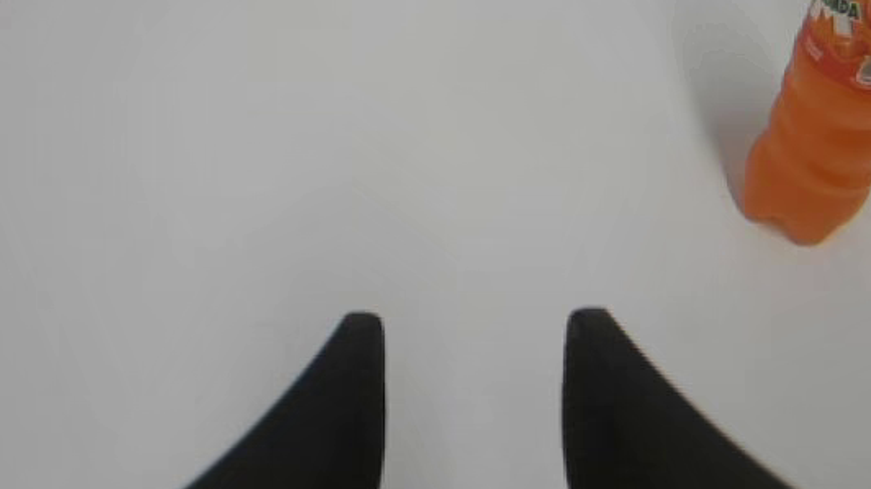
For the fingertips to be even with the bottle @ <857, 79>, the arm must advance 23 centimetres.
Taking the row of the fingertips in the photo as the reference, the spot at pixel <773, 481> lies below it.
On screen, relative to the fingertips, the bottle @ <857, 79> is higher.
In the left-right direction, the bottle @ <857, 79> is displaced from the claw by 16 centimetres to the right.
